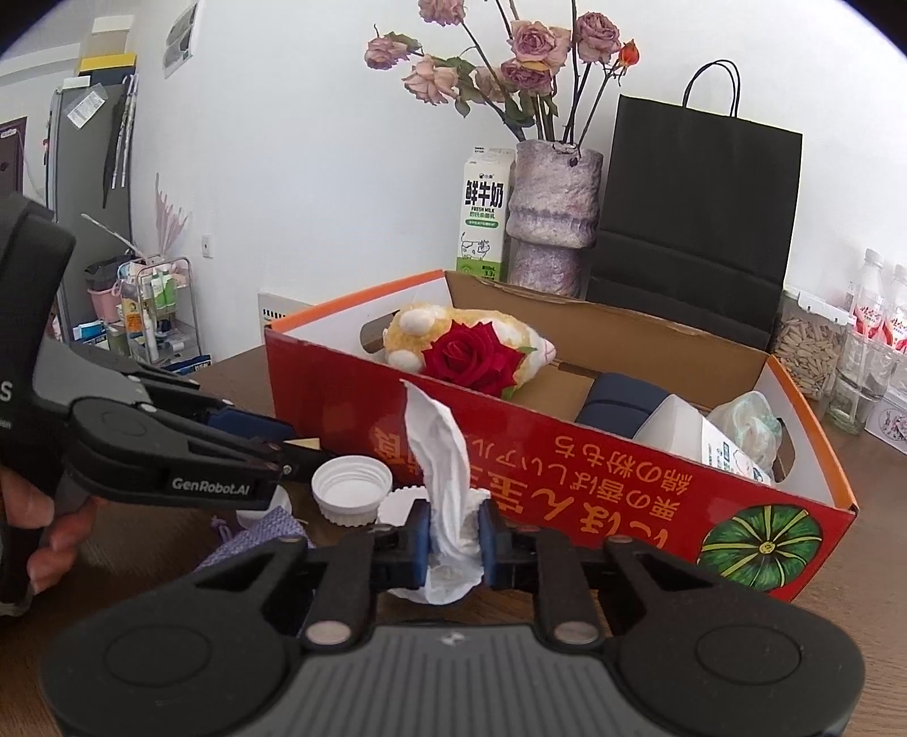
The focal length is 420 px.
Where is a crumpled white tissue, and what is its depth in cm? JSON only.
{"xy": [445, 482], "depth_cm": 12.8}
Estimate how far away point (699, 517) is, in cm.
15.1
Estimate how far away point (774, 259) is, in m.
0.369
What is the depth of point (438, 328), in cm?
27.7
